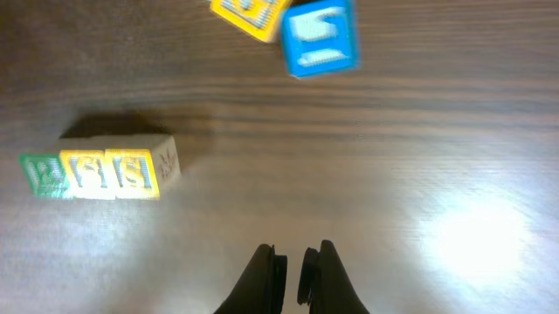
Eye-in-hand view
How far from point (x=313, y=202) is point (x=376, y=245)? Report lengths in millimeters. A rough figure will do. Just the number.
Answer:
58
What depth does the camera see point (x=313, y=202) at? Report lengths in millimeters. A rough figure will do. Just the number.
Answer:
197
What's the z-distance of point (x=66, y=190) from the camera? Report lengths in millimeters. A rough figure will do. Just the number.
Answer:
181
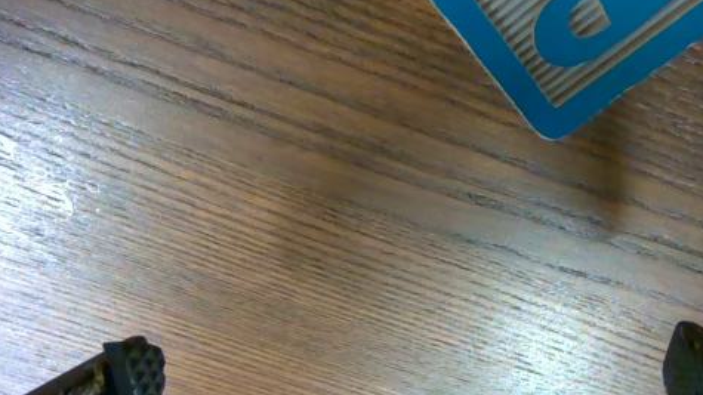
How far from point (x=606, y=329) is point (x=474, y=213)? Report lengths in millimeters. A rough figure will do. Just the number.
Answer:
48
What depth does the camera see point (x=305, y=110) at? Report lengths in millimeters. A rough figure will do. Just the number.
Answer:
99
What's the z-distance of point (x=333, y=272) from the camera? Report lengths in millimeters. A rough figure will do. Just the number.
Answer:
117
